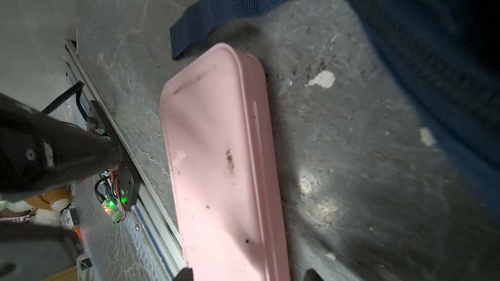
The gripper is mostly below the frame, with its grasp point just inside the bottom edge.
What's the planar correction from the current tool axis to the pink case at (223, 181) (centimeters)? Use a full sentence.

To center the pink case at (223, 181) on the tool axis, the gripper moves 1.5 centimeters to the left and 2.9 centimeters up.

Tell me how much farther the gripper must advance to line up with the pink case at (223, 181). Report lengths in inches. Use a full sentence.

The forward offset of the pink case at (223, 181) from the gripper's fingertips along the tool axis is 1.5 inches.

